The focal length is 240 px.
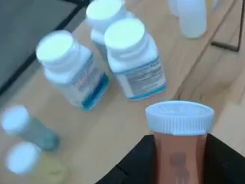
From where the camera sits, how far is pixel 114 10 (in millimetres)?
253

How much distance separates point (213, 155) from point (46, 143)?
0.738ft

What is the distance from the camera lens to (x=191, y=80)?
45.0 centimetres

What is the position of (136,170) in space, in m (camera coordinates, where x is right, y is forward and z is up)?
(0.004, 0.071, -0.023)

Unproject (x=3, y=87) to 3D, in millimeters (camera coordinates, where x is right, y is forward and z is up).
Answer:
(-910, 2006, 34)

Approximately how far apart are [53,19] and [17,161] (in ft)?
7.443

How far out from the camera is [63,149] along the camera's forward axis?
0.911 feet

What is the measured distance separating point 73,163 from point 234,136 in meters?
0.252

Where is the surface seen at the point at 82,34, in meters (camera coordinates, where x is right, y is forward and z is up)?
(-0.058, 0.376, 0.085)

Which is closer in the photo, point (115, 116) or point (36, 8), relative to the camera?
point (115, 116)

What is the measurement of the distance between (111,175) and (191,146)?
35 mm

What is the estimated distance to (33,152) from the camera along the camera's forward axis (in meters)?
0.217

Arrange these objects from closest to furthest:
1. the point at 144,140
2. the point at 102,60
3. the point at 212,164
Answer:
the point at 212,164
the point at 144,140
the point at 102,60

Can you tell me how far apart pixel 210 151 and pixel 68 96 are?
21.9 centimetres

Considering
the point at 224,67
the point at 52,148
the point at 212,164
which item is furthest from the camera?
the point at 224,67

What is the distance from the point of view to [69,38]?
248 millimetres

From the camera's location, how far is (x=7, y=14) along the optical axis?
260.7cm

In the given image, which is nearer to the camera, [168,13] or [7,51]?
[168,13]

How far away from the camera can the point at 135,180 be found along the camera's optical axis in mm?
65

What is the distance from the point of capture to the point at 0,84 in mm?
2029

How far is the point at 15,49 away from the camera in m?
2.241

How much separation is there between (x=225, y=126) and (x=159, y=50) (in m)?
0.177

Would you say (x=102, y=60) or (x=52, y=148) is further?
(x=102, y=60)
